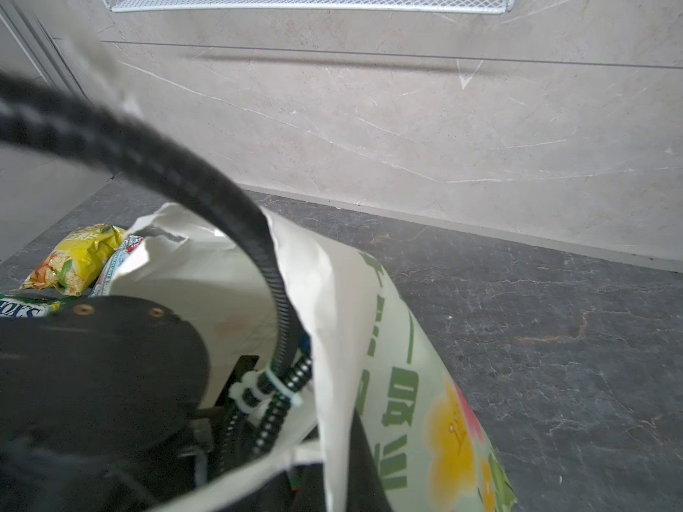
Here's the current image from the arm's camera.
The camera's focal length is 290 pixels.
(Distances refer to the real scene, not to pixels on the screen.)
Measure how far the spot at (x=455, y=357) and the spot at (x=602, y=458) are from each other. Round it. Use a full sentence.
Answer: The straight-line distance between the spot at (x=455, y=357) and the spot at (x=602, y=458) is 15 cm.
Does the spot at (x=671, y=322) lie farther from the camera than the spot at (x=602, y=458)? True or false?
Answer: True.
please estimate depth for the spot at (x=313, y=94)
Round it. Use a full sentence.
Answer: From the viewpoint of this photo, the spot at (x=313, y=94) is 43 cm away.
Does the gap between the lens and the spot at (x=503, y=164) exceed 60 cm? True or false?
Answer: False.
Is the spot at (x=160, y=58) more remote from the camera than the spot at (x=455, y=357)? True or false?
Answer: True.
